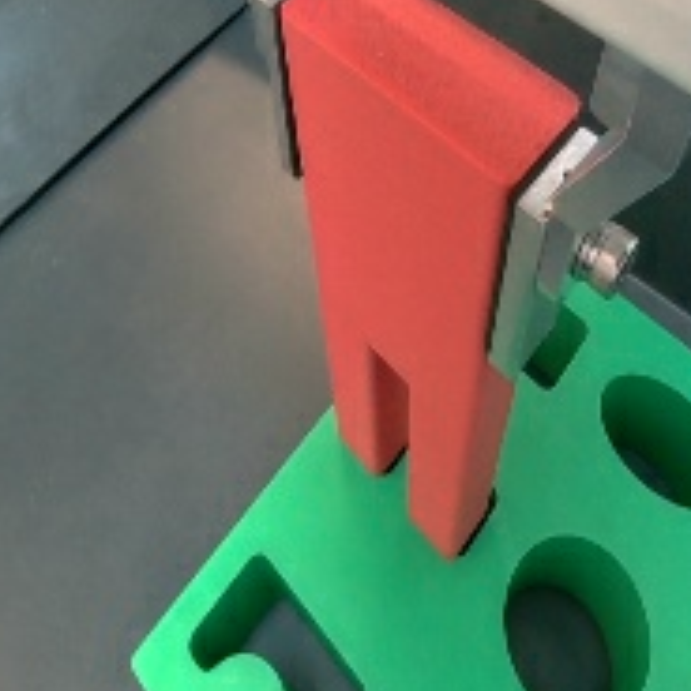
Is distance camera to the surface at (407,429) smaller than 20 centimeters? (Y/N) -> N
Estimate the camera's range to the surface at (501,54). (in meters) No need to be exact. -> approximately 0.11 meters
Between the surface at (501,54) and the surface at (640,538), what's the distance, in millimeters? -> approximately 169 millimeters
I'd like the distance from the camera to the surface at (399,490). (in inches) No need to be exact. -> approximately 9 inches
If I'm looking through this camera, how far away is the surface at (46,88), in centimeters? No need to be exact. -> approximately 40 centimeters
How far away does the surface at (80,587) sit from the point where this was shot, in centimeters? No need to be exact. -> approximately 29 centimeters
